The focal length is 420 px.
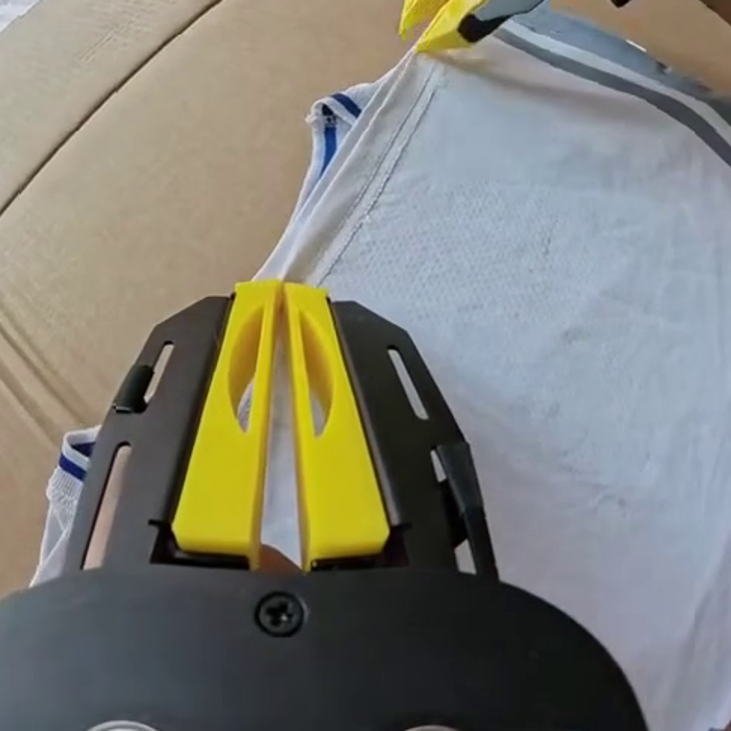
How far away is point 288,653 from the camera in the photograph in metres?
0.05

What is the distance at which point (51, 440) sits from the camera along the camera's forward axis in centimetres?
15.3

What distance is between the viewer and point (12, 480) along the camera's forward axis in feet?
0.47

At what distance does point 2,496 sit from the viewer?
0.467 ft
